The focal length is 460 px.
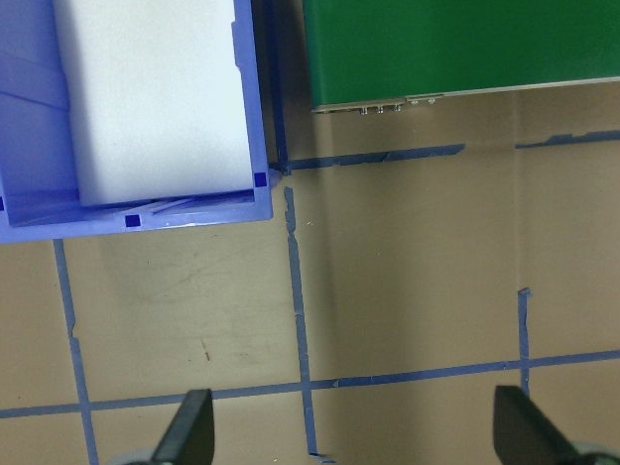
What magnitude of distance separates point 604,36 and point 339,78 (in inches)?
8.84

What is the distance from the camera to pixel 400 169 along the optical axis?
18.38 inches

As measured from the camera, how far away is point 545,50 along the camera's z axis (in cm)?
38.2

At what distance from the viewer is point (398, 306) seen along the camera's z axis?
48.7 cm

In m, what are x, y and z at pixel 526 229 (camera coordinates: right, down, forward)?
(0.225, -0.003, 0.476)

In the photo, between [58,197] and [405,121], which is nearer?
[58,197]

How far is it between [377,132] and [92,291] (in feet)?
1.11

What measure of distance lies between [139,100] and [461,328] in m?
0.40

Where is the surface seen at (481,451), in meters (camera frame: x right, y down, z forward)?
(0.192, 0.246, 0.511)

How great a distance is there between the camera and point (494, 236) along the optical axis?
1.564ft

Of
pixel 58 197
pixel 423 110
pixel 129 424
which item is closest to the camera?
pixel 58 197

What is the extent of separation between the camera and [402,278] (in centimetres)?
48.3

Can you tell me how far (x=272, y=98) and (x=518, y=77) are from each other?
225mm

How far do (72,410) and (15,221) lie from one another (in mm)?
264

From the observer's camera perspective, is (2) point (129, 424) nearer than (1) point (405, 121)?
No

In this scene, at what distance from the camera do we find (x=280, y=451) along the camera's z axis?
1.676ft

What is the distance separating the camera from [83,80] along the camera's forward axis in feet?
1.40

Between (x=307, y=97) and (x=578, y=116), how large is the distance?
0.28 meters

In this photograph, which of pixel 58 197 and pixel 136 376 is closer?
pixel 58 197

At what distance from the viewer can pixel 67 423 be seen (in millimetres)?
506

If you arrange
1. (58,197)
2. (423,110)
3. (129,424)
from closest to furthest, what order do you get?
(58,197) < (423,110) < (129,424)

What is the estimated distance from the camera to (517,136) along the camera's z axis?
1.517ft

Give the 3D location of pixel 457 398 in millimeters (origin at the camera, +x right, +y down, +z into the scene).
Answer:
(162, 182, 502)
